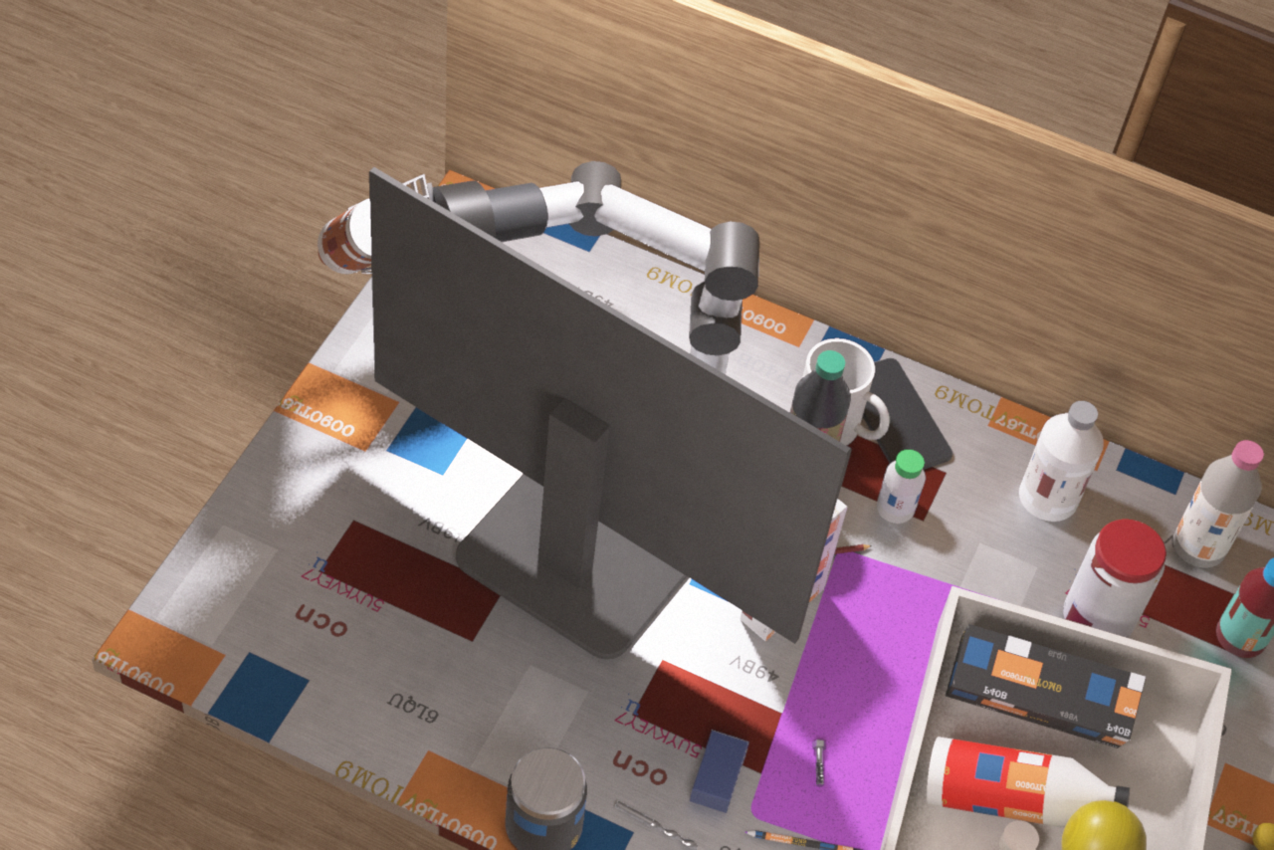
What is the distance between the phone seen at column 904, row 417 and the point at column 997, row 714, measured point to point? 0.39 m
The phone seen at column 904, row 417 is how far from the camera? 2.51 m
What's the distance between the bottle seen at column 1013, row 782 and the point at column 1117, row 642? 0.22 m
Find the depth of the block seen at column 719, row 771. 2.20 m
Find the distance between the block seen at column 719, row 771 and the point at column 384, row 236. 0.63 m
